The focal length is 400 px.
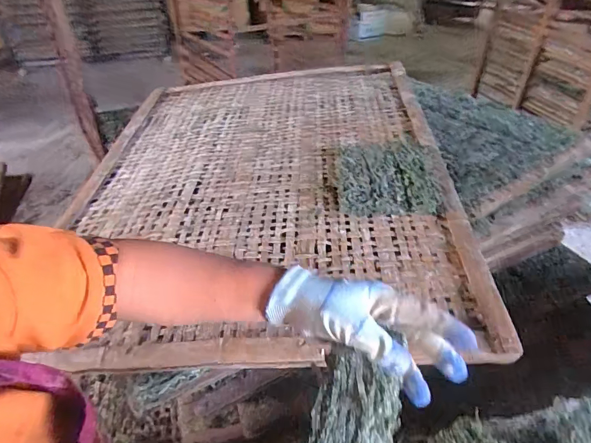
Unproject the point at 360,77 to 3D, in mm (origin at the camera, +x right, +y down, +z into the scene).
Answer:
(196, -434, 1205)

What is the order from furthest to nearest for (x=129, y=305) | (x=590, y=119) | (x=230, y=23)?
(x=230, y=23) > (x=590, y=119) > (x=129, y=305)

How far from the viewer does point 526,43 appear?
237.2 centimetres

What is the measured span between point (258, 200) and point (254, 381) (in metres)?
0.324

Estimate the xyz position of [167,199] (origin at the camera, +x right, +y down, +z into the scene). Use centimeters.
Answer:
(-26.2, -4.5, 81.6)

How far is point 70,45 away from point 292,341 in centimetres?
243.2

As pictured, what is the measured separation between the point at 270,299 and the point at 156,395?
358 millimetres

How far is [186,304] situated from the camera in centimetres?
38.6

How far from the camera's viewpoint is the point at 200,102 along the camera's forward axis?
3.926ft

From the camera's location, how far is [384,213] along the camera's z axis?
68.4 centimetres

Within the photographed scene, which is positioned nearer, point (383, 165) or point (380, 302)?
point (380, 302)

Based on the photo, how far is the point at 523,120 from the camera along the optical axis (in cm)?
110.4

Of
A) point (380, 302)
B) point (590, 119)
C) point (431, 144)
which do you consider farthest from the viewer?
point (590, 119)

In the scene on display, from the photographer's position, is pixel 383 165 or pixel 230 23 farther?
pixel 230 23

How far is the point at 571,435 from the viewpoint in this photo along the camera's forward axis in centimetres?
44.6

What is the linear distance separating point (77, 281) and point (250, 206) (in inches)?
17.12

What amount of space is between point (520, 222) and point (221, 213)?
25.33 inches

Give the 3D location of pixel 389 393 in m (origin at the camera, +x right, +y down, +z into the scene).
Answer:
(0.078, 0.143, 0.333)

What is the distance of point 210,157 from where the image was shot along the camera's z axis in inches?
36.50

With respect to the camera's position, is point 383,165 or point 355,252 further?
point 383,165

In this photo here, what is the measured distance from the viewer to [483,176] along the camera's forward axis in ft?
2.868

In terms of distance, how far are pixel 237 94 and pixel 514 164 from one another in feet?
2.552

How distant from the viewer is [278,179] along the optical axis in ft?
2.674
